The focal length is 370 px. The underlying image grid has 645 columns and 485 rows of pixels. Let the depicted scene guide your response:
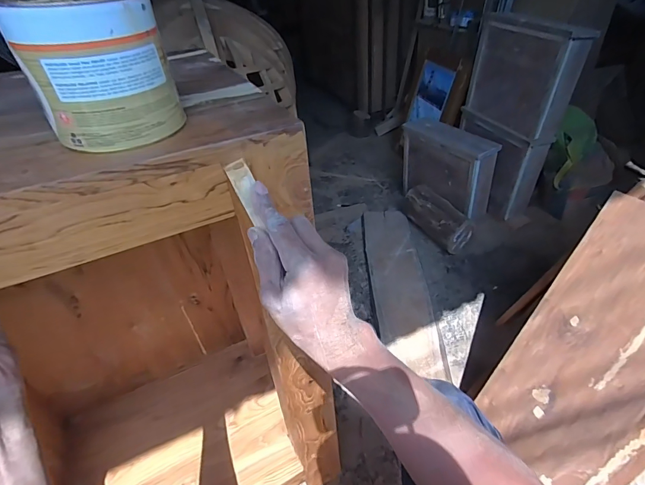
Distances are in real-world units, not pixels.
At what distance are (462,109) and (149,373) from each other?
1537 mm

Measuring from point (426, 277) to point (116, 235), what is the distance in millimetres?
1129

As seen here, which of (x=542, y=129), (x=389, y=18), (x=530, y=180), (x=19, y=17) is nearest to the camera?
(x=19, y=17)

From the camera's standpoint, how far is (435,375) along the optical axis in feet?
3.307

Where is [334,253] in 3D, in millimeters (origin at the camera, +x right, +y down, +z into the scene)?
(12, 10, 331)

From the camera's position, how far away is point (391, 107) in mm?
2296

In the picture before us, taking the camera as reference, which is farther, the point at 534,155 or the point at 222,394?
the point at 534,155

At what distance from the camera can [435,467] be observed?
33.1 cm

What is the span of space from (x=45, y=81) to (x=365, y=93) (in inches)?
86.18

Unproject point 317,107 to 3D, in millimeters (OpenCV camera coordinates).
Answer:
(-22, -901, 2466)

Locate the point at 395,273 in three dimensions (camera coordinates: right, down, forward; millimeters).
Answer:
(274, 114, 1330)

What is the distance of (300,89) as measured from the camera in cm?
267.2

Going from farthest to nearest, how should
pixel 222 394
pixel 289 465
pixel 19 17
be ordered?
pixel 222 394, pixel 289 465, pixel 19 17

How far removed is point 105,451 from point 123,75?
2.794 ft

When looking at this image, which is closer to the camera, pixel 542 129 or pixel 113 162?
pixel 113 162

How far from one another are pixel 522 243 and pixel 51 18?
161.5 cm

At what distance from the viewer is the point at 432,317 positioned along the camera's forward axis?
3.842ft

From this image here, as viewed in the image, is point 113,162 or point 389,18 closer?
point 113,162

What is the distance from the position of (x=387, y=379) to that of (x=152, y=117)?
0.306m

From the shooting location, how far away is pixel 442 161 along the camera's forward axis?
4.749 ft

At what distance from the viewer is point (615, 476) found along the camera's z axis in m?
0.682

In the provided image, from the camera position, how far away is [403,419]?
1.076 ft

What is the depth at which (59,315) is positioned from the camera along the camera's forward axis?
2.474 ft
